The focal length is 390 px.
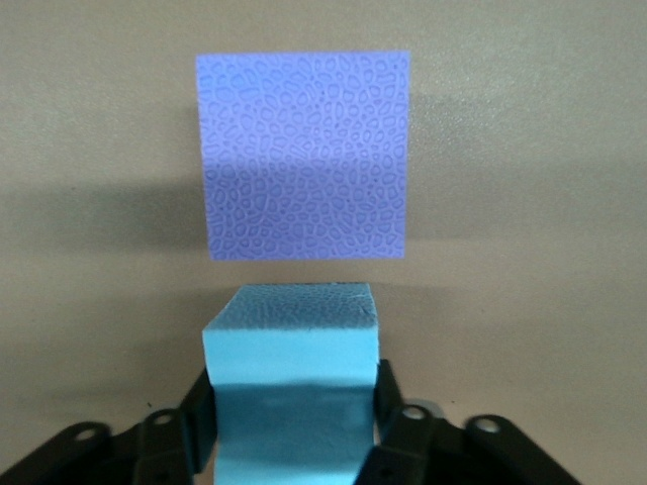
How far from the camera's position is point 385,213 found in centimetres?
11.1

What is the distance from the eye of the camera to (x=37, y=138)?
0.164 metres

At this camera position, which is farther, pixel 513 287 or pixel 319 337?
pixel 513 287

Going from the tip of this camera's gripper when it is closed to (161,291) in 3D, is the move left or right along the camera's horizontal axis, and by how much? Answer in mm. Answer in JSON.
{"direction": "left", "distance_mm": 64}

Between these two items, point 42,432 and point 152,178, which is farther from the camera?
point 42,432

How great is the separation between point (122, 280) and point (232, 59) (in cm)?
12.0

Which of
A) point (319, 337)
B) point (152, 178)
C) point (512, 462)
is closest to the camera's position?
point (512, 462)

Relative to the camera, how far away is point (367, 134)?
0.106 m

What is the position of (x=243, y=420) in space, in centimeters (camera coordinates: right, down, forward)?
(-2.8, 6.1, 13.3)

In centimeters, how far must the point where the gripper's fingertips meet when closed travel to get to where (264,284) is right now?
4.7

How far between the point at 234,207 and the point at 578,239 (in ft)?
0.499

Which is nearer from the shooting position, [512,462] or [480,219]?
[512,462]

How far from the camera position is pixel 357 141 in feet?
0.349

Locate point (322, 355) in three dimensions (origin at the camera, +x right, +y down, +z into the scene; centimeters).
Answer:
(-0.1, 3.7, 12.9)

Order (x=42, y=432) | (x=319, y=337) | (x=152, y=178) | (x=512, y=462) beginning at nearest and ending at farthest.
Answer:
1. (x=512, y=462)
2. (x=319, y=337)
3. (x=152, y=178)
4. (x=42, y=432)

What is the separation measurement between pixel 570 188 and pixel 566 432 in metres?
0.122

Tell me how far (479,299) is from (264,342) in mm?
104

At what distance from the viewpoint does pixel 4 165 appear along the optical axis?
166mm

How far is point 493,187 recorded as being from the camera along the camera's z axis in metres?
0.168

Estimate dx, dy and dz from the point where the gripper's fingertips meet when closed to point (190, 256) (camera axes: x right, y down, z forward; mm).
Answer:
(-50, -54, 10)

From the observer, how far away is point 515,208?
170 mm

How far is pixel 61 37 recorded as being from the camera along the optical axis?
156 mm

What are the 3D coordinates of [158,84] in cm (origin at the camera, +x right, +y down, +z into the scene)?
(-6.9, -6.6, 15.9)

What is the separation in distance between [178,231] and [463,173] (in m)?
0.126

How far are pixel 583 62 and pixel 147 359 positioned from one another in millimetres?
231

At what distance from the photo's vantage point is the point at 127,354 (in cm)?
18.4

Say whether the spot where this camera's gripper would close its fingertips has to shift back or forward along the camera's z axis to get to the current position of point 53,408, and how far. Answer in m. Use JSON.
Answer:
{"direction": "forward", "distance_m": 0.026}
